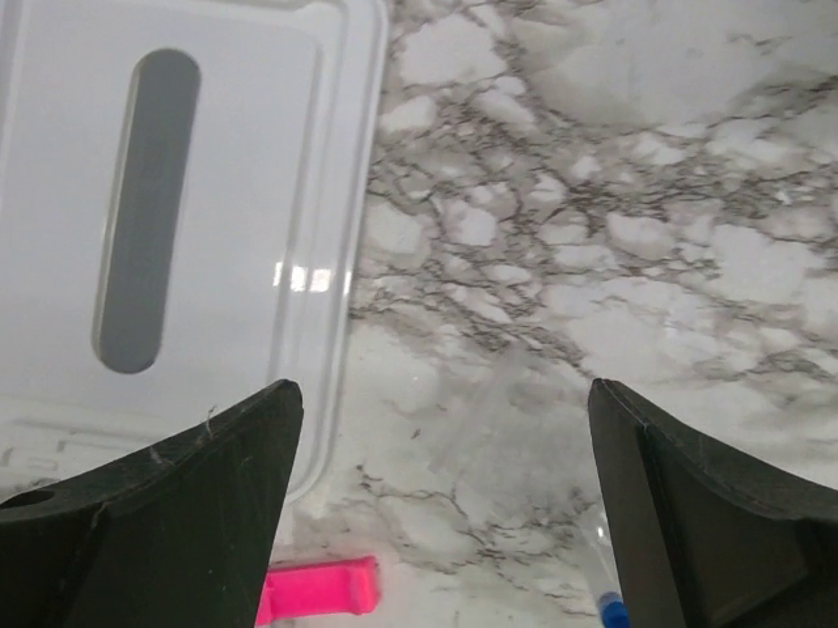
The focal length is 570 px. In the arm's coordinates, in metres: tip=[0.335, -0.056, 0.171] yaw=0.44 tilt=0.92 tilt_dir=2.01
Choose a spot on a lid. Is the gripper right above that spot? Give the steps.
Lid: at (159, 160)
Where the gripper would land: (455, 369)
Error right in the image ≈ -0.156 m
Error up in the image ≈ 0.109 m
Image right, in the arm's axes = (cos(yaw), sin(yaw)) = (cos(0.44), sin(0.44)) = (0.905, 0.426)
Image up, in the arm's axes = (-sin(yaw), cos(yaw)) = (-0.426, 0.905)
Move = error right · image right + error up · image up = -0.156 · (0.905, 0.426) + 0.109 · (-0.426, 0.905) = (-0.188, 0.032) m
Goal = tip + move = (0.335, -0.056) + (-0.188, 0.032) = (0.147, -0.024) m
Length of the move = √((-0.188)² + 0.032²) = 0.191 m
Lined up (within 0.02 m)? 0.191 ≥ 0.02, so no
